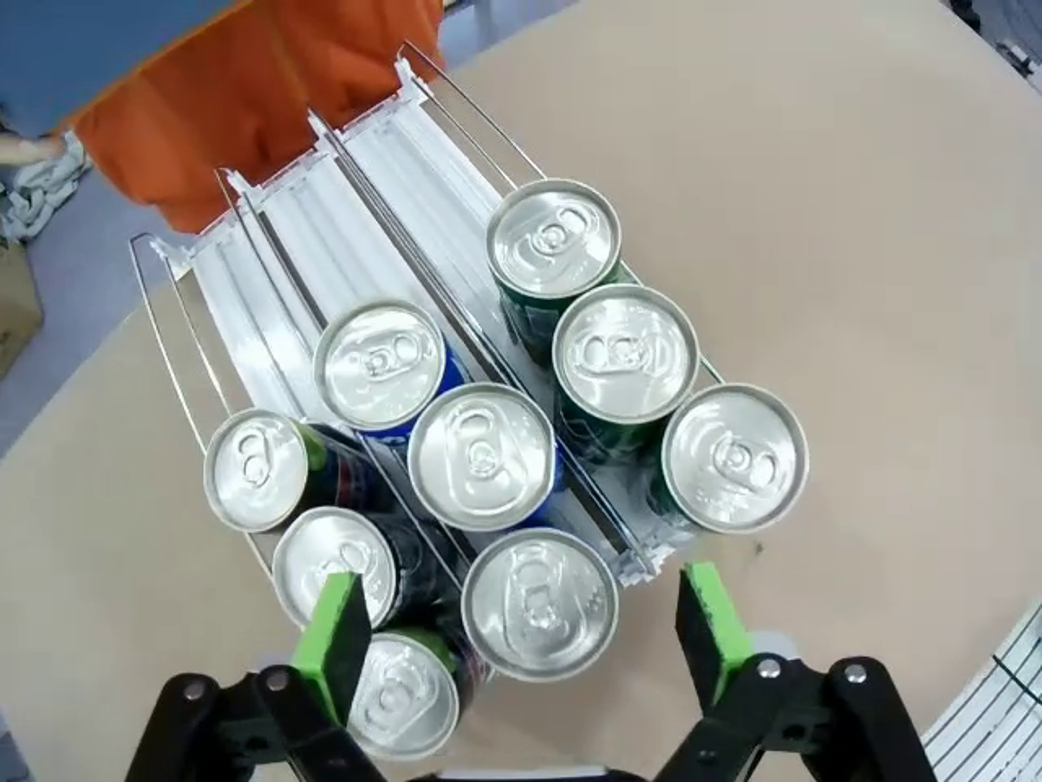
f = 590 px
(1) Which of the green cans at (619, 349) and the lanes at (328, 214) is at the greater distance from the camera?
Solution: lanes
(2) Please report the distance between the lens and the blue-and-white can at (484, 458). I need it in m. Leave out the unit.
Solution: 0.198
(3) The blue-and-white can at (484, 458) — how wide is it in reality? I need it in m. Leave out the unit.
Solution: 0.051
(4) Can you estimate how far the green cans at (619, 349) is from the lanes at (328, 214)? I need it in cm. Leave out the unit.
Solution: 27.5
